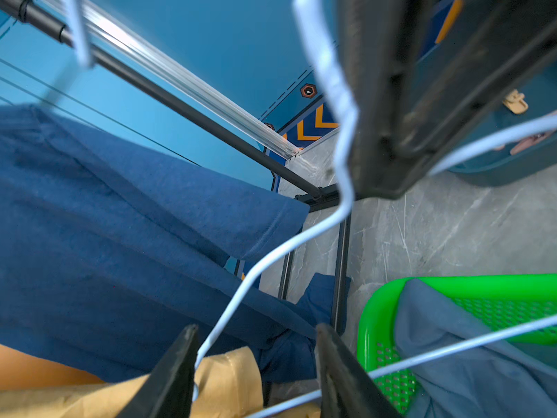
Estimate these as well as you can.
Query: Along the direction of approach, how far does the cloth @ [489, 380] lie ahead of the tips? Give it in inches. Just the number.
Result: 2.1
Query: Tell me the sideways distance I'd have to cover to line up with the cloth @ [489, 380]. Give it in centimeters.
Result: right by 20.1
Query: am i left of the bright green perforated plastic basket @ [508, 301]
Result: yes
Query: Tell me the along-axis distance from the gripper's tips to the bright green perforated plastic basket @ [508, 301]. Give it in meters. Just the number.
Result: 0.081
